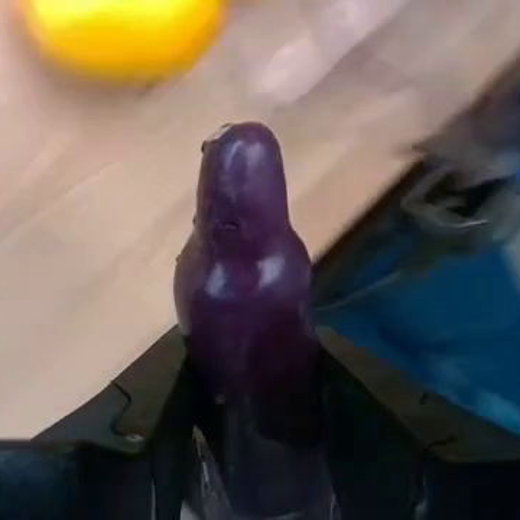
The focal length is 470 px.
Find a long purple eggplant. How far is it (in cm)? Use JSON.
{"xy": [241, 280], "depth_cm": 7.4}
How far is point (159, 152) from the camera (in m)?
0.197
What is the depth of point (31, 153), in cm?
17.2
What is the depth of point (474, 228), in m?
0.268
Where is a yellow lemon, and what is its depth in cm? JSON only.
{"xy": [126, 41], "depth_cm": 14.0}
